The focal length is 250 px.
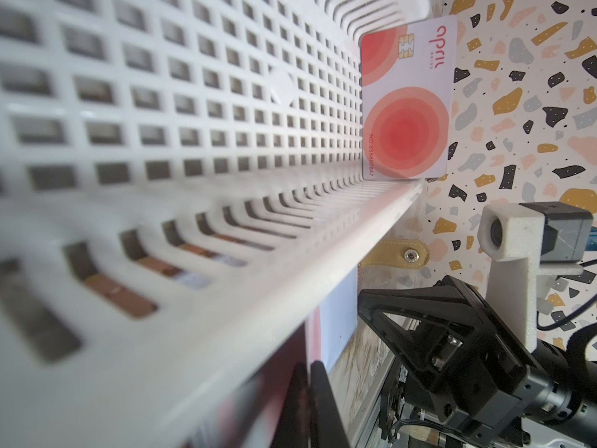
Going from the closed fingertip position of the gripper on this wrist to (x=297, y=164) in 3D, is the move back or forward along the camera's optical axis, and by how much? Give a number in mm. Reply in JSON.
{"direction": "forward", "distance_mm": 24}

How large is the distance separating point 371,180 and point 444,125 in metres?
0.056

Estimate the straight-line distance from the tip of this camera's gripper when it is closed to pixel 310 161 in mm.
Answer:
89

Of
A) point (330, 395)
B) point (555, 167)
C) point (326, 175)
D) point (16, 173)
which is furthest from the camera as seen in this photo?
point (555, 167)

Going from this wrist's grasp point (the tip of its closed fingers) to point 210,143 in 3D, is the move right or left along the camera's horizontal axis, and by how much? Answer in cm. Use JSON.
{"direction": "left", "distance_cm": 2.9}

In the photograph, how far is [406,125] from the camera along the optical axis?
0.168 metres

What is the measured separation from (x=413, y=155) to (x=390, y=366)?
0.298m

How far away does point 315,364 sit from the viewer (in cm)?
8.9

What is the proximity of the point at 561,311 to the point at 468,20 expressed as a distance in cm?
66.8

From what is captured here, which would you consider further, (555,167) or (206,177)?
(555,167)

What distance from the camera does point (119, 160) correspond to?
0.057 meters

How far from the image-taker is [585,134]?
50.7 centimetres

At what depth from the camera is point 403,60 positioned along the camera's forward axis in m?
0.161

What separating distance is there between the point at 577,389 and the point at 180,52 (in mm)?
282

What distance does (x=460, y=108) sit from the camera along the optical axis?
61.9 cm

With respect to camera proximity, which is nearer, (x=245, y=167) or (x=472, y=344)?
(x=245, y=167)

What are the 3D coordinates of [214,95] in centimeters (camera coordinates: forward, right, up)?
(7.5, -2.4, 3.4)

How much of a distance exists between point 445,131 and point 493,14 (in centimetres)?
68.0

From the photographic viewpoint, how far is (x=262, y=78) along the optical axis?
9.1 cm

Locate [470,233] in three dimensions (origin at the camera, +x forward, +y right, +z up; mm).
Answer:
(614, 435, -24)

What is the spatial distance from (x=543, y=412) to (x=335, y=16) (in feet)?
0.870

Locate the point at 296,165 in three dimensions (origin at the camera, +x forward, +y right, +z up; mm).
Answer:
(116, -1, 25)

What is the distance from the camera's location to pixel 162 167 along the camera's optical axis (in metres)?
0.065

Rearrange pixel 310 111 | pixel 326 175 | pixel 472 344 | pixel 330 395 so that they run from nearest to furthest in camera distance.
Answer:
1. pixel 330 395
2. pixel 310 111
3. pixel 326 175
4. pixel 472 344

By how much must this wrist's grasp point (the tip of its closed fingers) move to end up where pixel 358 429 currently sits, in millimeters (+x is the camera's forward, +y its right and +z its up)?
(148, 57, -136)

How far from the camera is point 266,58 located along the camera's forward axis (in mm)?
91

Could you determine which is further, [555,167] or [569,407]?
[555,167]
